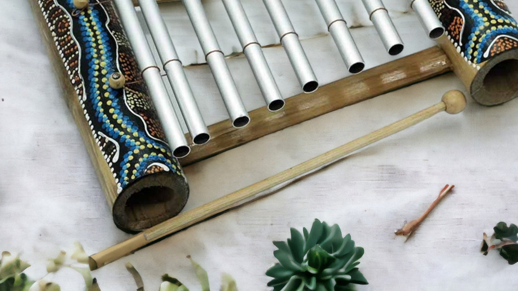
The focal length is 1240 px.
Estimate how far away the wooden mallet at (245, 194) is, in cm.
73.9
